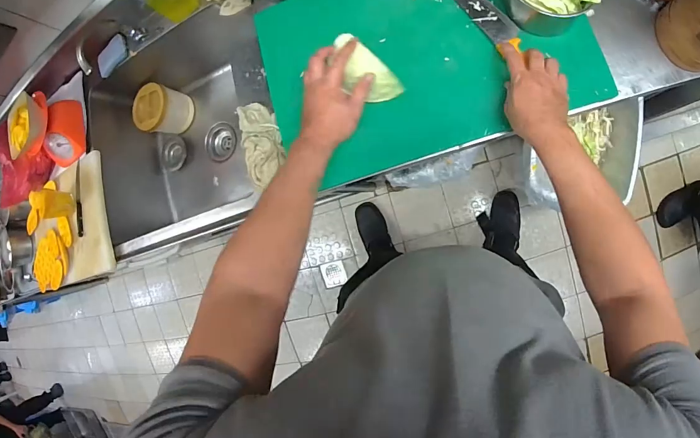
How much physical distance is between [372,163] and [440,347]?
0.411 metres

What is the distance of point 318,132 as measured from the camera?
20.93 inches

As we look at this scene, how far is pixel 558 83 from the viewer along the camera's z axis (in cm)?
47.3

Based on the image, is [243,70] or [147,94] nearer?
[243,70]

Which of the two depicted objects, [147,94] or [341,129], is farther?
[147,94]

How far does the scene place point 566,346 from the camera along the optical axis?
300 mm

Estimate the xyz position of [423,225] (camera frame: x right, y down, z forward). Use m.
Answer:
(0.284, 0.027, 1.484)

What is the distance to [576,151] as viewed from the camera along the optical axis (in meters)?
0.424

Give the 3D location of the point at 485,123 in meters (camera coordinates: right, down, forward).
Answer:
(0.217, -0.154, 0.584)

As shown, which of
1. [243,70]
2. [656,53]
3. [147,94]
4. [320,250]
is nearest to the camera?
[656,53]

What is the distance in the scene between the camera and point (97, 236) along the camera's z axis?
836mm

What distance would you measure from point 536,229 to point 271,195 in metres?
1.205

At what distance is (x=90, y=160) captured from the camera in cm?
84.7

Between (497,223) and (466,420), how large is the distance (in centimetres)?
129.6

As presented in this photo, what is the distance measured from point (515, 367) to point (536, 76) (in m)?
0.411

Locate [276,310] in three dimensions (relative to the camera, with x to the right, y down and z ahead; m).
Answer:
(-0.079, 0.096, 0.398)

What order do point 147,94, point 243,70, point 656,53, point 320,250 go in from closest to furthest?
point 656,53 < point 243,70 < point 147,94 < point 320,250

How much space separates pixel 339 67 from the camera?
0.530 metres

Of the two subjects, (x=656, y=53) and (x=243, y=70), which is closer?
(x=656, y=53)

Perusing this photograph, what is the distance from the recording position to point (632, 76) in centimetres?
51.8

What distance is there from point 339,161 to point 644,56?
0.601 metres

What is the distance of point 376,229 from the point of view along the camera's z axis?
59.32 inches

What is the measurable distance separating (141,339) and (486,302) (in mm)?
2325
